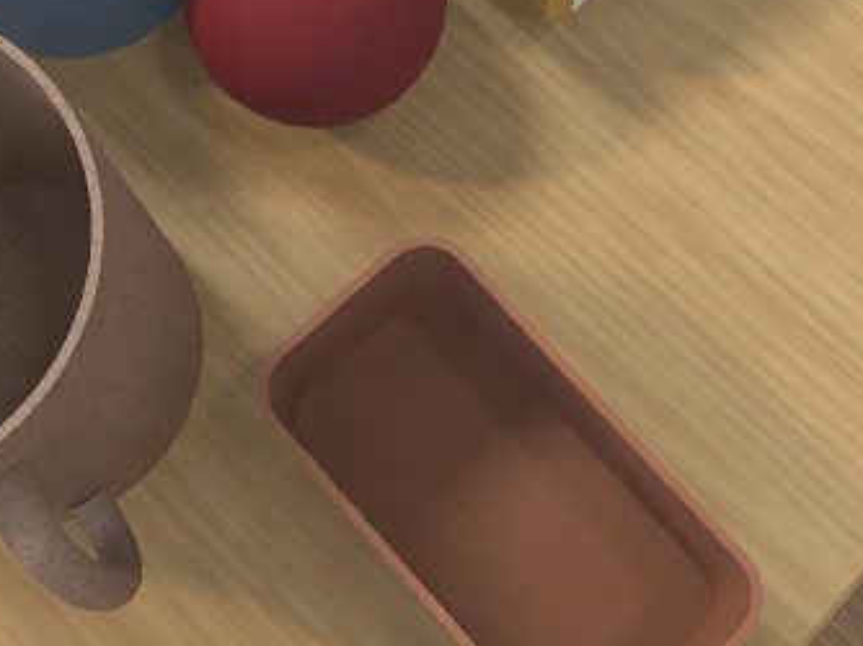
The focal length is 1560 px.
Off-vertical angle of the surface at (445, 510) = 90 degrees
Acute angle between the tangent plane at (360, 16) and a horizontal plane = 38 degrees
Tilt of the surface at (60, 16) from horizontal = 89 degrees
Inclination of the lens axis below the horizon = 80 degrees
